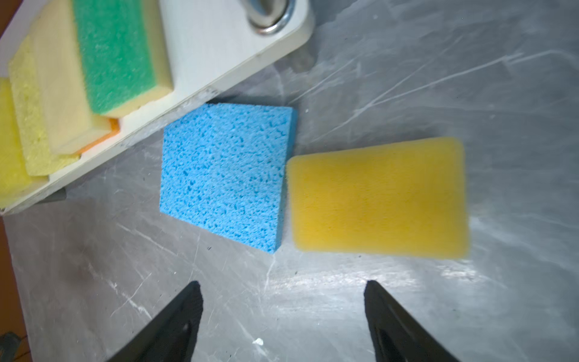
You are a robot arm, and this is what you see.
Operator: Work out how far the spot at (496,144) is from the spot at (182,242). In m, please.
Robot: Just about 0.300 m.
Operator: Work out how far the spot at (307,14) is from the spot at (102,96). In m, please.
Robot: Just about 0.155 m.
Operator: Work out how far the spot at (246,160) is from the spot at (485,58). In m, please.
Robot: Just about 0.184 m.
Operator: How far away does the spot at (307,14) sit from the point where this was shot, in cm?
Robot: Looks like 11.1 cm.
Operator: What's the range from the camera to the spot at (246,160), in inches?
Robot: 7.5 in from the camera.
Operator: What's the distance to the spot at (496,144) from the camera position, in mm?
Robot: About 132 mm.
